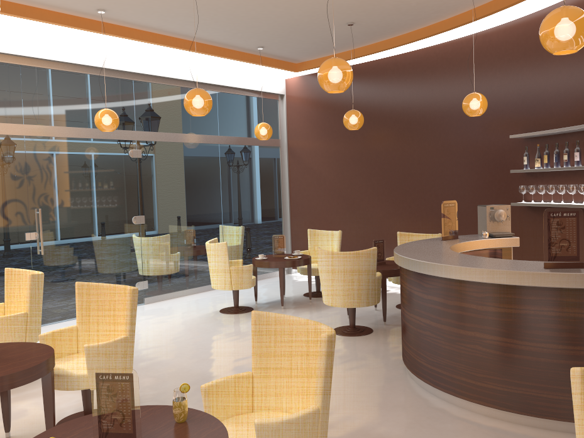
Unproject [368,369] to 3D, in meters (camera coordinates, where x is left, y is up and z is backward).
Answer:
(-0.71, -1.40, -5.18)

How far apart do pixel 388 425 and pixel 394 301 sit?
420 centimetres

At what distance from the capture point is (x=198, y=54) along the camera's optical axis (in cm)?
887

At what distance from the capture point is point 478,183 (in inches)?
313

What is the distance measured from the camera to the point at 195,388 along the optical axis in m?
4.90

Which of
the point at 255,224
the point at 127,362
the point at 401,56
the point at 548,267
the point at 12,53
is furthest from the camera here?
the point at 255,224

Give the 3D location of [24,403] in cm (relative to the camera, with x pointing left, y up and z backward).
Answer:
(223, -154, -471)

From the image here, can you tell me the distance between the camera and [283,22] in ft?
25.3

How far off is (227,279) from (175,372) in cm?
231

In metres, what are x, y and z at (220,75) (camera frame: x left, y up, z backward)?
(1.23, 2.45, -9.53)

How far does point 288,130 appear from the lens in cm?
1079

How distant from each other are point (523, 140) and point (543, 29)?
13.3 feet

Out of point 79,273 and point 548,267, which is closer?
point 548,267

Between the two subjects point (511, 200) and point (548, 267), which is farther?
point (511, 200)

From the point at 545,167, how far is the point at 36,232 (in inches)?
256

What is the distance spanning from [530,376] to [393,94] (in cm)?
615

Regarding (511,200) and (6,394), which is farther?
(511,200)

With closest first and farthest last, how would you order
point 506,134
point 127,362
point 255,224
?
point 127,362 < point 506,134 < point 255,224

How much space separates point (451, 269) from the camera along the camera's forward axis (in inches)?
162

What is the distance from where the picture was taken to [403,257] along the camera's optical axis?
15.4 ft

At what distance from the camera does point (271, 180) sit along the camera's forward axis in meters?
10.6

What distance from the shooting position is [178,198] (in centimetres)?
901

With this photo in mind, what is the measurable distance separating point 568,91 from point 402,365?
12.6ft
